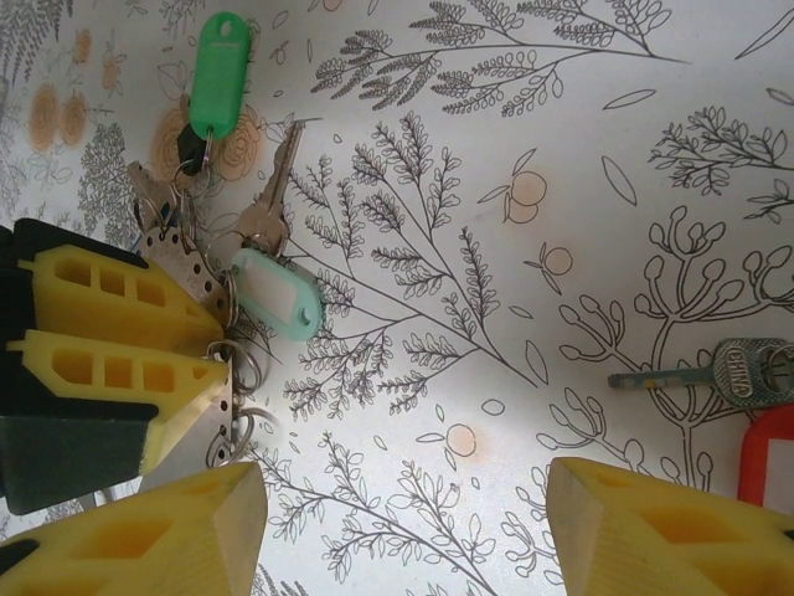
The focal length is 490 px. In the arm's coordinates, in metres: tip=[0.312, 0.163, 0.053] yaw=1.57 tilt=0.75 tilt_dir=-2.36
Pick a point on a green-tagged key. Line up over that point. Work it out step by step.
Green-tagged key: at (225, 42)
Where the gripper would land: (493, 439)
Gap right in the image ≈ -0.100 m
Gap up in the image ≈ 0.140 m
Image right, in the arm's axes = (cos(yaw), sin(yaw)) = (cos(1.57), sin(1.57)) = (0.001, 1.000)
Image up, in the arm's axes = (-sin(yaw), cos(yaw)) = (-1.000, 0.001)
Move = gap right * image right + gap up * image up = -0.100 * (0.001, 1.000) + 0.140 * (-1.000, 0.001) = (-0.140, -0.100) m
New position = tip + move = (0.312, 0.163) + (-0.140, -0.100) = (0.172, 0.063) m
Length of the move = sqrt((-0.140)^2 + (-0.100)^2) = 0.172 m
Lined up before the move (within 0.02 m)? 0.172 >= 0.02, so no
